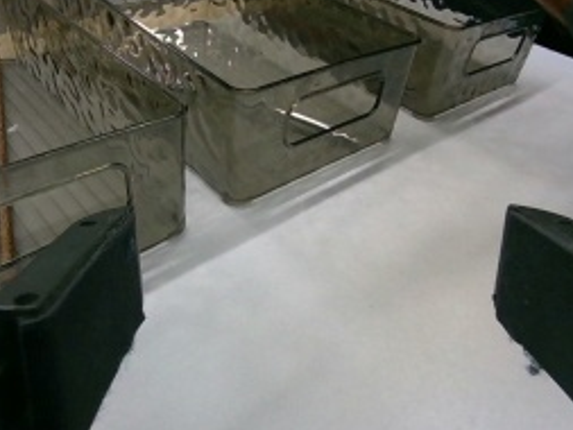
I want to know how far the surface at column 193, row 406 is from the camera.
7.8 in.
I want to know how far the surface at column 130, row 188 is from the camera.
8.8 in.
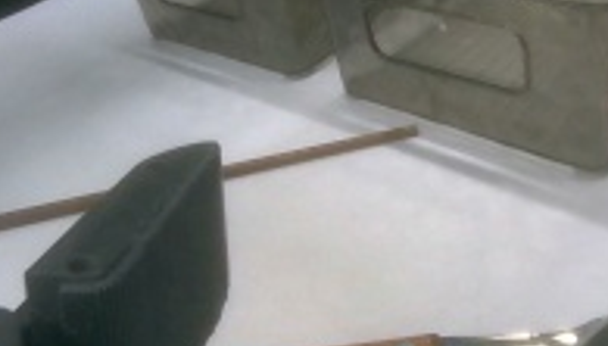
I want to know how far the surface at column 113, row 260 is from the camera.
2.8 in.
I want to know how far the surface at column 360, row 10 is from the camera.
12.0 in.
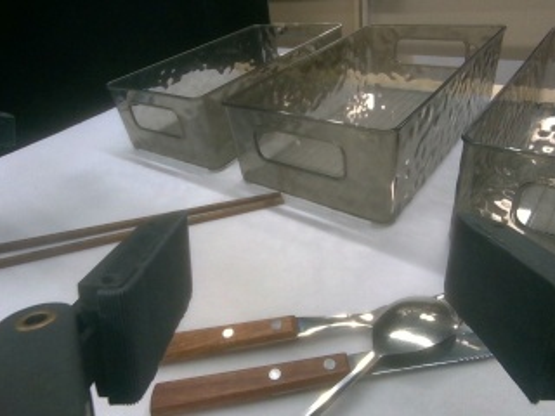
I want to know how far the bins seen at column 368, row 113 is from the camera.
16.8 in.
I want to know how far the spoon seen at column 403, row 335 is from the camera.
7.9 in.
